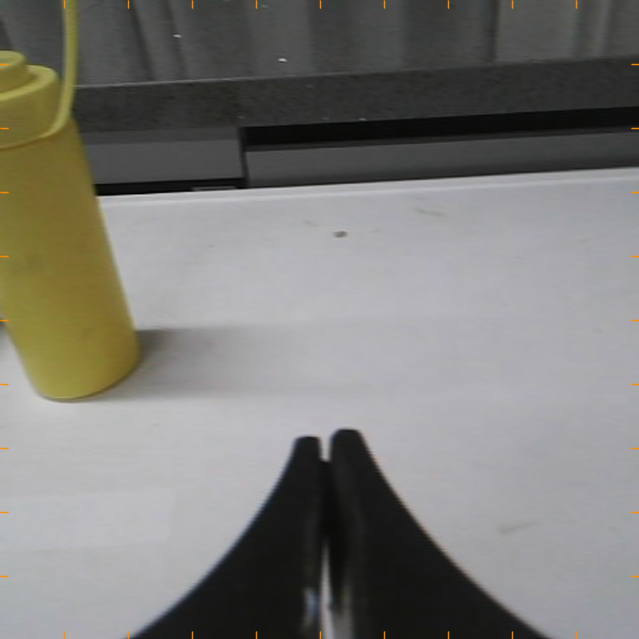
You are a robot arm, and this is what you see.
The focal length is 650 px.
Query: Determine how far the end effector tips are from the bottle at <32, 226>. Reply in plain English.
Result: The distance separating the bottle at <32, 226> from the fingertips is 0.232 m.
